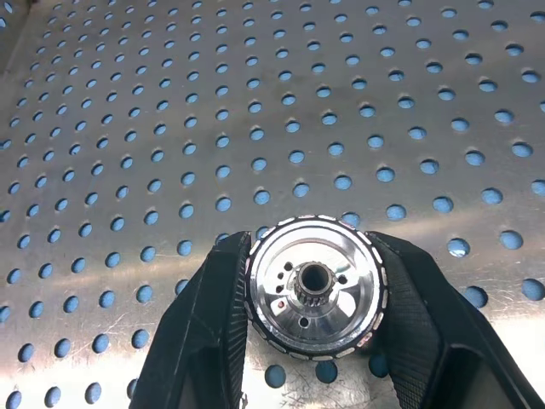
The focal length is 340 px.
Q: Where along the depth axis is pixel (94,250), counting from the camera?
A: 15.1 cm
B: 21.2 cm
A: A: 15.1 cm
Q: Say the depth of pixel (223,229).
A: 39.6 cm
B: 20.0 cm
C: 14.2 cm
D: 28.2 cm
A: C: 14.2 cm
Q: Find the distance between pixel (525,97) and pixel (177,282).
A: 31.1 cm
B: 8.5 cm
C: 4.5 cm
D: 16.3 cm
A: D: 16.3 cm
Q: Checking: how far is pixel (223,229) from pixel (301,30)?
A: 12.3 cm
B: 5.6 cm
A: A: 12.3 cm
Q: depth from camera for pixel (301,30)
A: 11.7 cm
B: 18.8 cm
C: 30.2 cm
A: B: 18.8 cm
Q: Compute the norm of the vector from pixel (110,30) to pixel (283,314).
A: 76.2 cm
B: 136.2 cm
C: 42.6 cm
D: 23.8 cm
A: D: 23.8 cm
